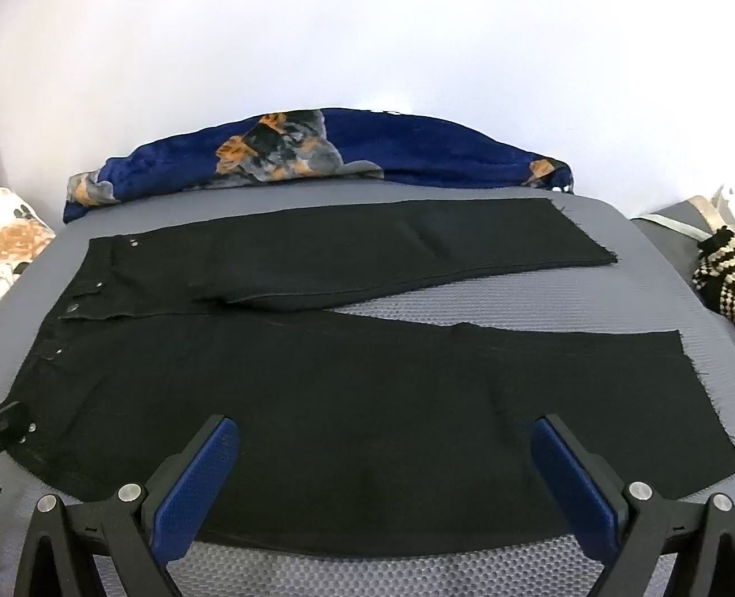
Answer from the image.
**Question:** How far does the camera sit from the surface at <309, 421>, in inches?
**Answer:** 9.4

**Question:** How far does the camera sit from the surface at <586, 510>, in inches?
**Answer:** 2.4

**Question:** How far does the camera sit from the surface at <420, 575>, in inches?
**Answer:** 6.0

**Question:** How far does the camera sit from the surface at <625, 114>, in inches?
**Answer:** 20.2

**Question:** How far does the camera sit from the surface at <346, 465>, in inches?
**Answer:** 8.3

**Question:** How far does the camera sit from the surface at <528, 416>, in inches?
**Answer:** 9.3

